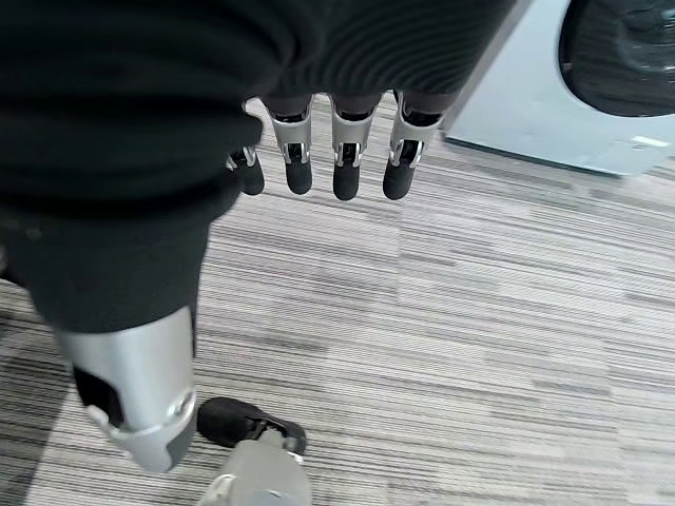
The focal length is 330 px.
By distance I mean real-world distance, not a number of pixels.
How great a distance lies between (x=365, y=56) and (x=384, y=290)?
1.938 feet

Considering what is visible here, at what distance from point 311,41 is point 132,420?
96mm

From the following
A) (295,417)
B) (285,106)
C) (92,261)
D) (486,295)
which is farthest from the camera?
(486,295)

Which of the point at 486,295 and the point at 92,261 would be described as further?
the point at 486,295

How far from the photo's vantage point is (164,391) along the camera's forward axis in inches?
3.25

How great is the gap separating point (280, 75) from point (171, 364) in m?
0.07

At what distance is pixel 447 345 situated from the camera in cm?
61.7

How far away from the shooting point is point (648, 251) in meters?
0.74

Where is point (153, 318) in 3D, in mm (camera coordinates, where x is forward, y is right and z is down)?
(68, -35, 10)

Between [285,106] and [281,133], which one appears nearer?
[285,106]

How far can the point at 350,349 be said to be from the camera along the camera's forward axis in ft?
1.96

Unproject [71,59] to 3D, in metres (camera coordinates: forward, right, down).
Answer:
(0.043, -0.033, -0.027)

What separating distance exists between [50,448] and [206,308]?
0.991ft

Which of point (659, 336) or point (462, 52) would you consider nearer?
point (462, 52)

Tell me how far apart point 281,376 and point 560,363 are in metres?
0.53

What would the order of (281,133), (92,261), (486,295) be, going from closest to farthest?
1. (92,261)
2. (281,133)
3. (486,295)

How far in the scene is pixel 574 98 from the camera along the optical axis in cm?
61.9

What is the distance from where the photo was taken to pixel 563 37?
0.53 meters

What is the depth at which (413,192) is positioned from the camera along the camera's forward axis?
0.73 metres

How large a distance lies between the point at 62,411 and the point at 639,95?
107.4 centimetres

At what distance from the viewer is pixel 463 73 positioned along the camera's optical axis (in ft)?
0.26

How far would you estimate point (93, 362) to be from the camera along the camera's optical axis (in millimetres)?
66

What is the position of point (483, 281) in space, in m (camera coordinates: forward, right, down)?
(0.672, 0.326, 0.027)
